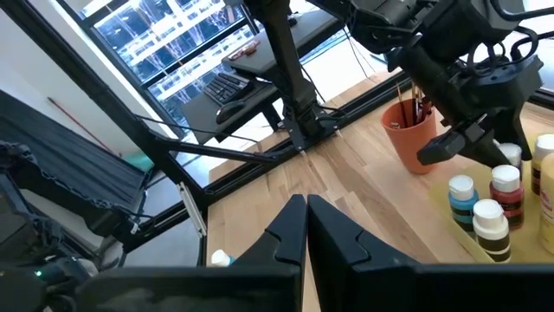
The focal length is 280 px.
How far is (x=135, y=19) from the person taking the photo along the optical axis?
3.168 meters

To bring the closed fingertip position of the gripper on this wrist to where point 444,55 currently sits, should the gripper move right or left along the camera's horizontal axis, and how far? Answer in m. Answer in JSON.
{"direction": "right", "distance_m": 0.175}

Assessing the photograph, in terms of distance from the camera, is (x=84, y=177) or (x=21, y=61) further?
(x=21, y=61)

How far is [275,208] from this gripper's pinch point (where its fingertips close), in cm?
54.5

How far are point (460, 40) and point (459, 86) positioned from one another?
0.059 meters

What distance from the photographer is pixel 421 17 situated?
0.331m

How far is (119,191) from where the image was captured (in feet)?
9.523

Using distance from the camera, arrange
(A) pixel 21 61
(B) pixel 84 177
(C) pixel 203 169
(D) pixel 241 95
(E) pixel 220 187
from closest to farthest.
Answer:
(E) pixel 220 187 → (C) pixel 203 169 → (D) pixel 241 95 → (B) pixel 84 177 → (A) pixel 21 61

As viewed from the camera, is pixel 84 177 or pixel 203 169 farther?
pixel 84 177

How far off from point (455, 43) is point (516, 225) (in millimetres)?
254

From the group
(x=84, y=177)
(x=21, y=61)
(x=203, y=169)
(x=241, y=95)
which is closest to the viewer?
(x=203, y=169)

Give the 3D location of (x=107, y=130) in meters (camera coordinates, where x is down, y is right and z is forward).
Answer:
(-0.312, -2.141, 3.399)

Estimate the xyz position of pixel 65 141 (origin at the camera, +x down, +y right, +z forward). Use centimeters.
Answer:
(-13.8, -211.5, 269.6)

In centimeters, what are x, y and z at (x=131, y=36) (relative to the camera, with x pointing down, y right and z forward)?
(-138.4, -176.8, 323.4)

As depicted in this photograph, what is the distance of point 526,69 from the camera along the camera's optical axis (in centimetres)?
28.6

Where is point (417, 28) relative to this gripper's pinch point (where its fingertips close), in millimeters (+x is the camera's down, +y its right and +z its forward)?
(-167, 146, 215)

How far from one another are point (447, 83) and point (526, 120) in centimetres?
27.9

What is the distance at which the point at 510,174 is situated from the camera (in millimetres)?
327

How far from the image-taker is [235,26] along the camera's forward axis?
338.2 centimetres

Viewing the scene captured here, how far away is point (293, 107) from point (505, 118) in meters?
0.441

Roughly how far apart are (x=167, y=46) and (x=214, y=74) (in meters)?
0.623

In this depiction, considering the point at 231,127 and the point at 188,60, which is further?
the point at 188,60

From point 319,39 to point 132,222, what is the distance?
0.891 meters

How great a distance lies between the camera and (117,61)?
10.790ft

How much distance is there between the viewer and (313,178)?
65.7 centimetres

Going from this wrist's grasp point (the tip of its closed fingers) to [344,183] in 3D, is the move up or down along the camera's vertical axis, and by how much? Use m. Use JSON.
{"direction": "down", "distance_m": 0.039}

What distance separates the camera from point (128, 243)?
80.0 centimetres
